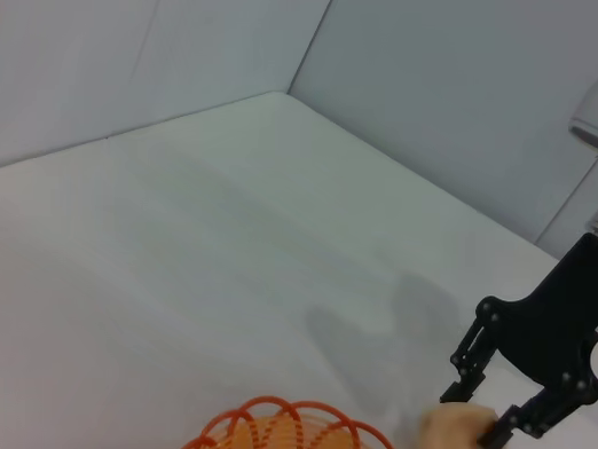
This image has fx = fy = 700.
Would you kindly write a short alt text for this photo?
A black gripper holds a tan object above a pale surface, beside an item edged with orange-red loops.

Checking: how far is point <545, 57> from my camera right now? [millimetres]
The depth is 815 mm.

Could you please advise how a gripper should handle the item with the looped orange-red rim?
Grip it gently by its rim and keep it level, so the loops don't bend and anything inside doesn't spill.

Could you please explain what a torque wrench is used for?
It is used to tighten bolts or nuts to a specific torque.

Okay, point <278, 332> versus point <18, 391>: which one's closer to the camera?
Going with point <18, 391>.

Depth reading at point <229, 70>? [millimetres]
751 mm, roughly.

Am I right that point <498, 103> is closer to the camera than the point near <447, 442>, or not?
no

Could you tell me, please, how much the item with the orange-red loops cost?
I can't tell its price from a photo.

